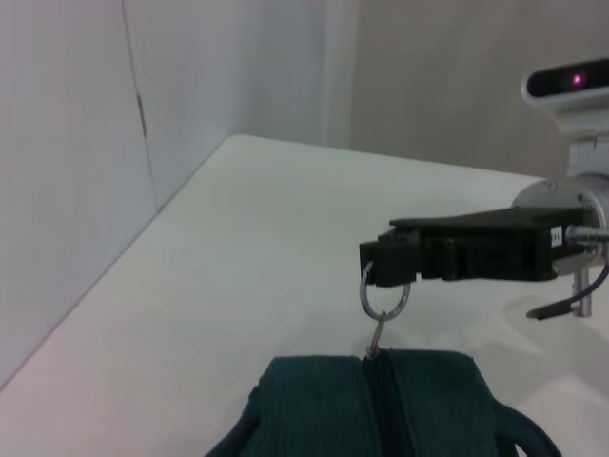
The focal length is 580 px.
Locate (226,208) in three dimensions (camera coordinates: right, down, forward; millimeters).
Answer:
(-83, -27, 670)

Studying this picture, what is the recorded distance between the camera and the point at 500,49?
4.396ft

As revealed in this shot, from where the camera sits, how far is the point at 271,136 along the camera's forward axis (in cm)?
98.2

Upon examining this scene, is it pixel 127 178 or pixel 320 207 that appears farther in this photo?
pixel 320 207

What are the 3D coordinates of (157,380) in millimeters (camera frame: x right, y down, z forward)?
(-115, 122, 477)

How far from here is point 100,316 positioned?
528mm

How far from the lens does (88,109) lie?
0.493 m

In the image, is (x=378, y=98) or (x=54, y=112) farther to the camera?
(x=378, y=98)

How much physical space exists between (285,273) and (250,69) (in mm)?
372

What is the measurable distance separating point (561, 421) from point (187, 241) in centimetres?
38.7

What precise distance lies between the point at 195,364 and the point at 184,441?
72 mm

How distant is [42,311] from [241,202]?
0.854 feet

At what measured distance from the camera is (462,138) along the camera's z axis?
1.459 m

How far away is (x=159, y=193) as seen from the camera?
0.648 m

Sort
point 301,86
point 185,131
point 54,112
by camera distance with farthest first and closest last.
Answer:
point 301,86
point 185,131
point 54,112

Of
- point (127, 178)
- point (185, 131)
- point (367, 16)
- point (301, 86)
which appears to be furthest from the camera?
point (367, 16)

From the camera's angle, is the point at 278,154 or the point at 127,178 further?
the point at 278,154

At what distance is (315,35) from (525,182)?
54.2 centimetres

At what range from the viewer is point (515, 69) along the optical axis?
1.349 m

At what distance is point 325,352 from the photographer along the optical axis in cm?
50.5

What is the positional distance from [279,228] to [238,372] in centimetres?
20.2

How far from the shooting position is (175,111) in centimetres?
64.3

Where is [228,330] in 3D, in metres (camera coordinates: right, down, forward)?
(-0.063, 0.090, 0.524)
